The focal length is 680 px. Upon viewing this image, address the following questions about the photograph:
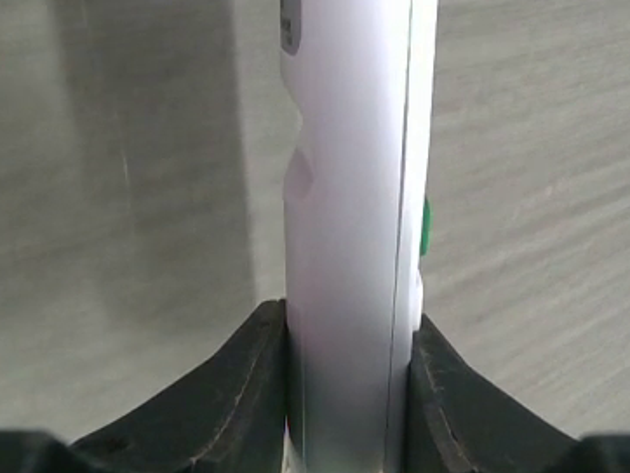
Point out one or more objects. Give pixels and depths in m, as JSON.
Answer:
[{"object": "remote control", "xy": [350, 173], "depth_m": 0.099}]

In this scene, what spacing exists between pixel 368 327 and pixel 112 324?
83mm

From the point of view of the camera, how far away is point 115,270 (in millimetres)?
164

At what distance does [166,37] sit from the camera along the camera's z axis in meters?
0.153

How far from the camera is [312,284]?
0.110 meters

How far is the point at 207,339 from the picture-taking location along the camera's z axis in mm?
183

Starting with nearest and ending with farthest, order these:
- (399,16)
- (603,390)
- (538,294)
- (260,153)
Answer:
1. (399,16)
2. (260,153)
3. (538,294)
4. (603,390)

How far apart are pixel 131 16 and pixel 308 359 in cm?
8.4

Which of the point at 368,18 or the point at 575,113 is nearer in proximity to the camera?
the point at 368,18

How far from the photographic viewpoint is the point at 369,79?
0.093 m

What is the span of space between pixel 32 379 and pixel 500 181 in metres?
0.151

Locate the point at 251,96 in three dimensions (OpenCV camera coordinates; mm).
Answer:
(-15, -34, 168)

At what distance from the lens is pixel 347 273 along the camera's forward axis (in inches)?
4.14

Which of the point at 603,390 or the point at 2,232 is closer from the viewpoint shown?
the point at 2,232

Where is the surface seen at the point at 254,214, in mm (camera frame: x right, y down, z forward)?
(-15, -6, 179)

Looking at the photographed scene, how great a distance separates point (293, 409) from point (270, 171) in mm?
72

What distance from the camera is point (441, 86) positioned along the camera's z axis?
198 millimetres

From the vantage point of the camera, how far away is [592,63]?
0.230 metres
